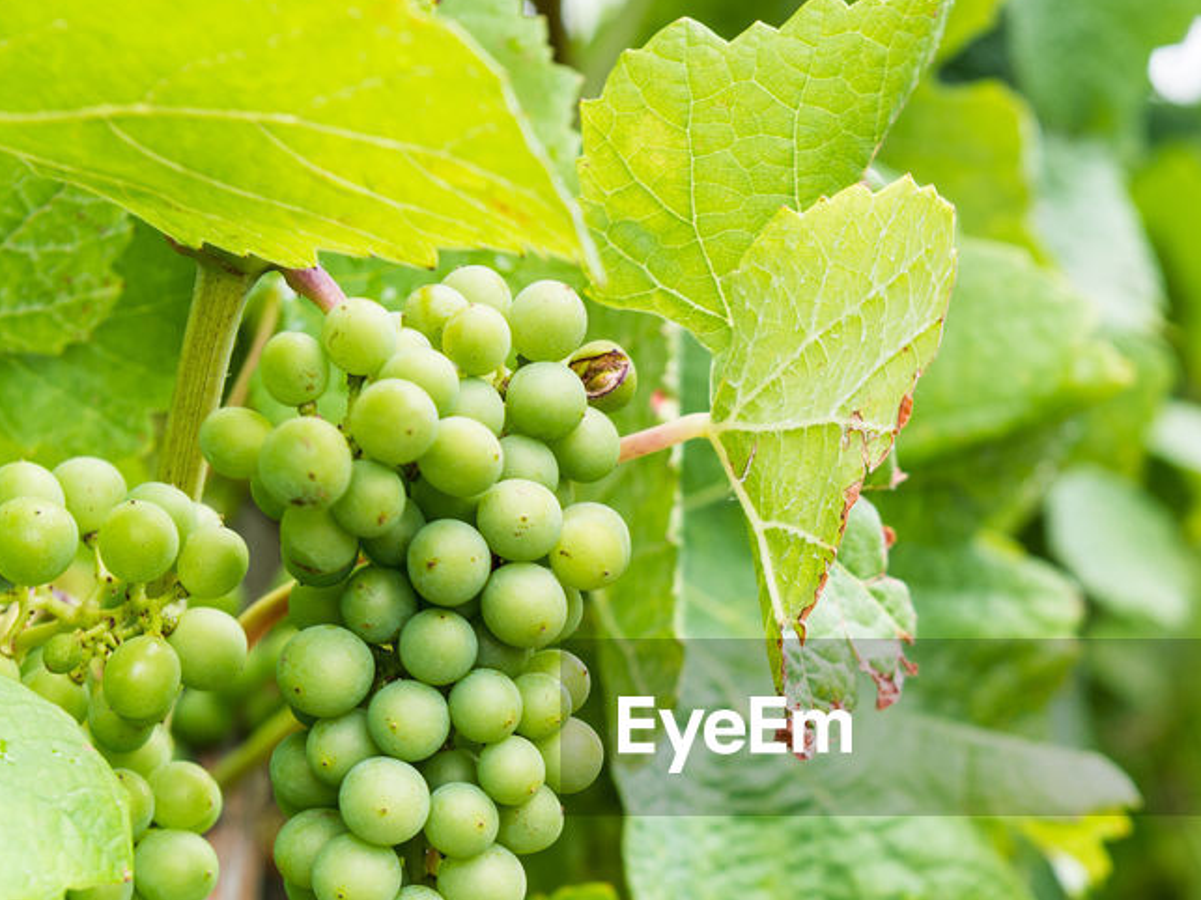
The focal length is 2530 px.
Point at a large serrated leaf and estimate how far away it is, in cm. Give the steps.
Position in the image: (826, 372)
Edges: (774, 669), (878, 191)
Size in pixels = sqrt((878 - 774)^2 + (669 - 191)^2) = 489 px
True size: about 7.6 cm
Depth = focal length * true size / size in pixels = 2530 * 7.6 / 489 = 39.3 cm
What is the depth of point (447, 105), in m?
0.33
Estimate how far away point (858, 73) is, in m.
0.39
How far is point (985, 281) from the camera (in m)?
0.57
